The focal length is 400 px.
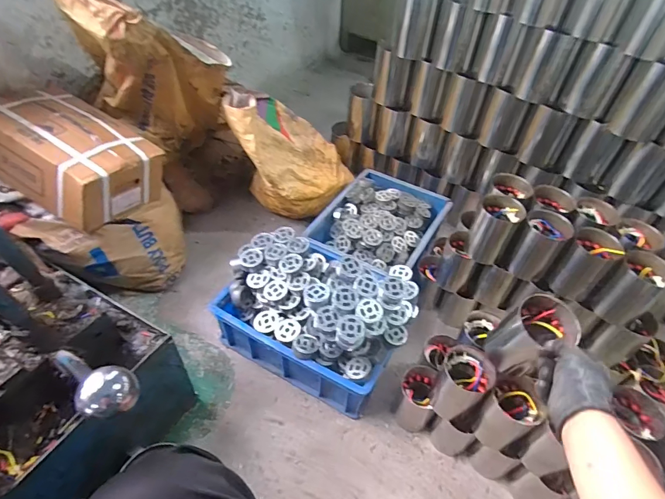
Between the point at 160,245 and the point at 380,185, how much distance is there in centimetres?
67.0

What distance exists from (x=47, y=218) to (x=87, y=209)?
0.173m

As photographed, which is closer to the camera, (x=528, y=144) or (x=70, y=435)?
(x=70, y=435)

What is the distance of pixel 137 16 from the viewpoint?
82.6 centimetres

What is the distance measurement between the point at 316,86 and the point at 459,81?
141.6 cm

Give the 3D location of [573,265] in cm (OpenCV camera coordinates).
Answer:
(50.8, 3.4, 80.9)

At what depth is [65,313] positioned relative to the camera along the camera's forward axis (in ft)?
2.064

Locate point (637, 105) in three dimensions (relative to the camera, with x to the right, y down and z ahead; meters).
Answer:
(0.701, -0.331, 0.876)

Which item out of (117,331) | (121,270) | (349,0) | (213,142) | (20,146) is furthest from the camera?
(349,0)

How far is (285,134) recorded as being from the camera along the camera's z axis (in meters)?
1.308

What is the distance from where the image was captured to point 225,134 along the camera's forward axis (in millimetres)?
1341

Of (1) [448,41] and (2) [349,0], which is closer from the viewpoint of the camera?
(1) [448,41]

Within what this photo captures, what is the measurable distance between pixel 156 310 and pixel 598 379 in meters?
0.996

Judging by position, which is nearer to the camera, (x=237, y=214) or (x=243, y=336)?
(x=243, y=336)

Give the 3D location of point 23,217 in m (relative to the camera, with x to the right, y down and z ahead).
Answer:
(-0.575, -0.059, 0.780)

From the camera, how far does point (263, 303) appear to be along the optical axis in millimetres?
920

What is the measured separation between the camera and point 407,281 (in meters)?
0.928

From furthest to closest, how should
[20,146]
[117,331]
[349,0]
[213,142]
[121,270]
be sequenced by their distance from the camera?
1. [349,0]
2. [213,142]
3. [121,270]
4. [20,146]
5. [117,331]

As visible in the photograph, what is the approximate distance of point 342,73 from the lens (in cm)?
246.4

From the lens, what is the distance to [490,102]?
3.615ft

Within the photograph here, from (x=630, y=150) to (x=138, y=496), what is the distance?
46.61 inches

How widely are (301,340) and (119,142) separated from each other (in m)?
0.630

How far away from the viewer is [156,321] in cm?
106.1
